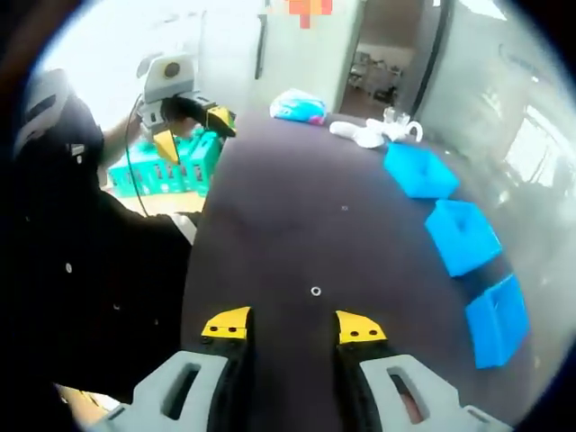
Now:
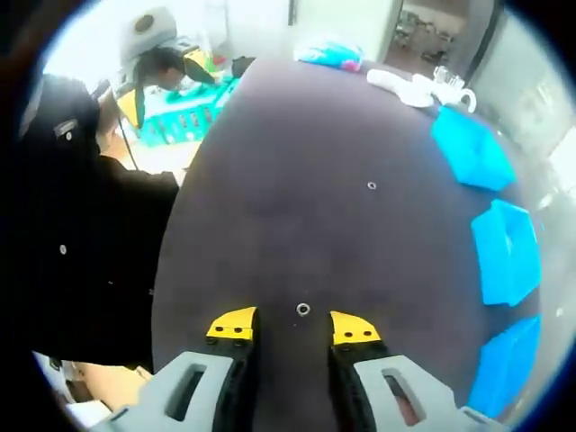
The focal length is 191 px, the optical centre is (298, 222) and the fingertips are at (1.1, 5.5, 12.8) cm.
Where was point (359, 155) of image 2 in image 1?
[331, 188]
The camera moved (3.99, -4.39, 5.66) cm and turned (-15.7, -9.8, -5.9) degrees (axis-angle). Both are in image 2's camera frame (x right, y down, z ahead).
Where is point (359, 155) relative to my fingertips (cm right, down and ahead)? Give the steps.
Match in image 1: (331, 188)
Lens distortion: too large to triangulate
Depth ≈ 19.4 cm
Right of the camera ≈ 6.8 cm
Down from the camera ≈ -7.4 cm
From the fingertips = (right, down, depth) - fingertips = (6.8, -7.4, 19.4) - (1.1, 5.5, 12.8) = (5.7, -12.9, 6.6) cm
Between the fingers? no
